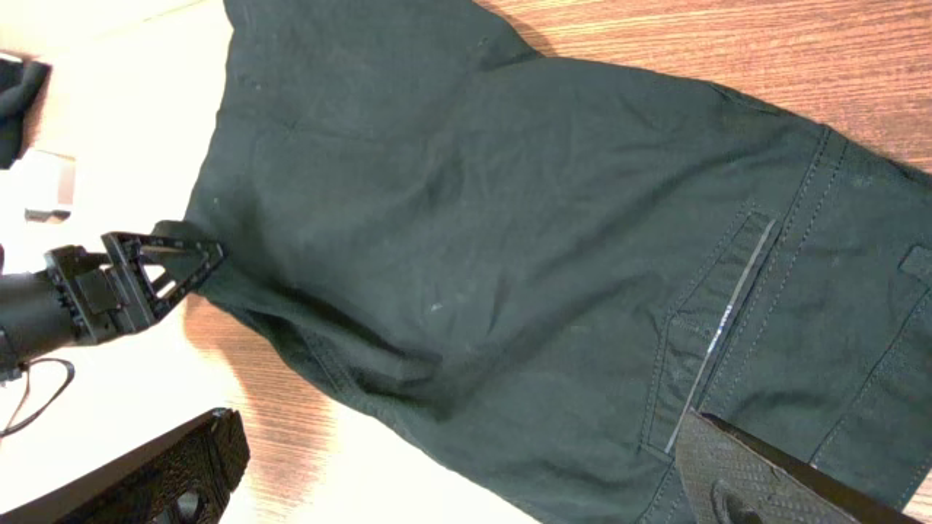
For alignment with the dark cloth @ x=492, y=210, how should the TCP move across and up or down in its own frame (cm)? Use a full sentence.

The alignment correction needed for the dark cloth @ x=492, y=210 in the gripper's own frame is 1.8 cm right and 2.4 cm down.

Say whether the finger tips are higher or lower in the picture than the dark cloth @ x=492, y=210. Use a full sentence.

In the picture, the finger tips appear lower than the dark cloth @ x=492, y=210.

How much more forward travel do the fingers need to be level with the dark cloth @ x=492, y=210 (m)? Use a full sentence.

Depth-wise, along the approach, the dark cloth @ x=492, y=210 lies in front of the fingers by 0.213 m.

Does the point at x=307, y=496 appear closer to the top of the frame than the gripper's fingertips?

No.

